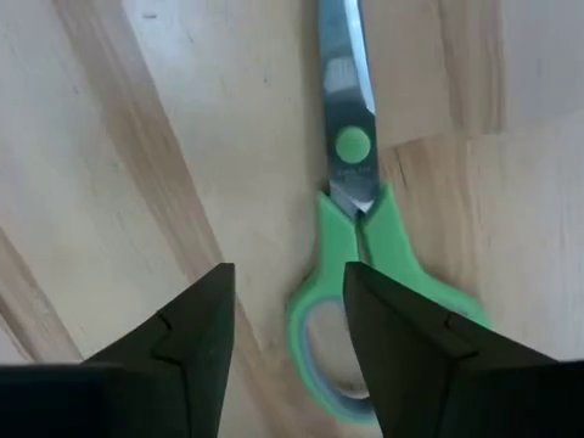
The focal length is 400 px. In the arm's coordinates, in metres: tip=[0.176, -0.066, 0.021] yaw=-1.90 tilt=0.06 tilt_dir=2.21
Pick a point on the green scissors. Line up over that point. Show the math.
Green scissors: at (358, 211)
Going straight down, the gripper lands at: (295, 230)
Gap right in the picture ≈ 0.021 m
Gap up in the picture ≈ 0.010 m
Picture right, in the arm's axes = (cos(yaw), sin(yaw)) = (cos(-1.90), sin(-1.90)) = (-0.323, -0.946)
Picture up, in the arm's axes = (-sin(yaw), cos(yaw)) = (0.946, -0.323)
Move = gap right × picture right + gap up × picture up = 0.021 × (-0.323, -0.946) + 0.010 × (0.946, -0.323) = (0.003, -0.023) m
Goal = tip + move = (0.176, -0.066) + (0.003, -0.023) = (0.179, -0.089) m
Distance to move = √(0.003² + (-0.023)²) = 0.023 m
Lined up before the move (within 0.02 m)? 0.023 ≥ 0.02, so no
